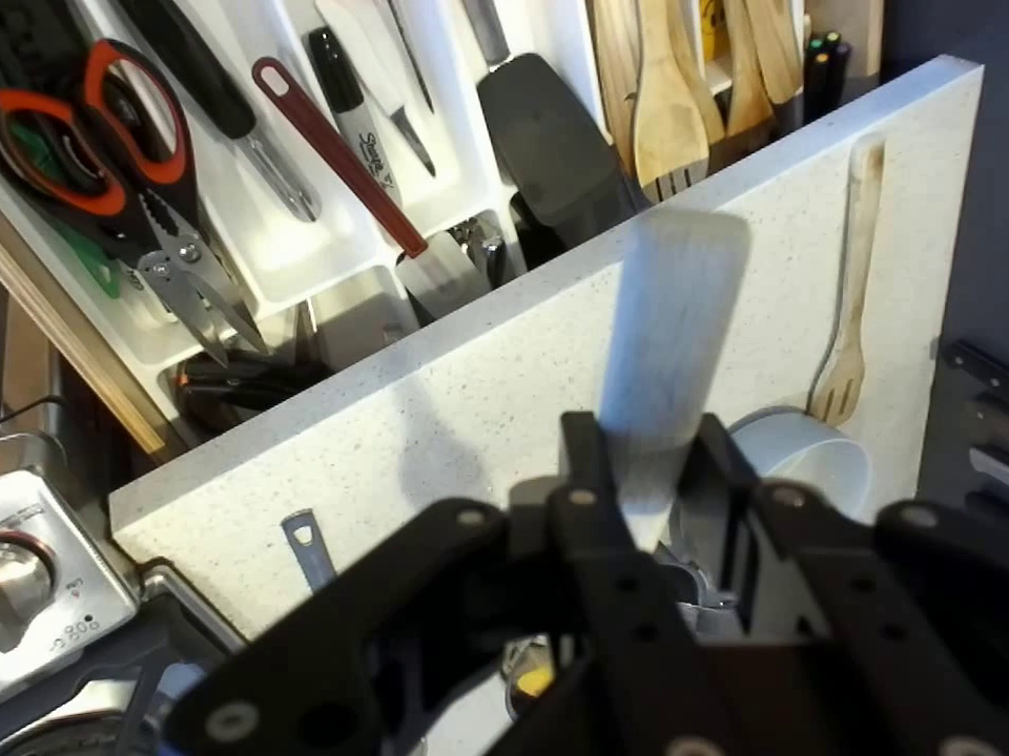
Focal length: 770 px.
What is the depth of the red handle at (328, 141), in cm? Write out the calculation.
True size ≈ 16.2 cm
Edges: (257, 61), (424, 249)
Size in the image = sqrt((424 - 257)^2 + (249 - 61)^2) = 251 px
Distance from the camera = focal length * true size / size in the image = 770 * 16.2 / 251 = 49.7 cm
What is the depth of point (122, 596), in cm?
43.2
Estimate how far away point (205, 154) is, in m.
0.494
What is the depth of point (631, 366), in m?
0.148
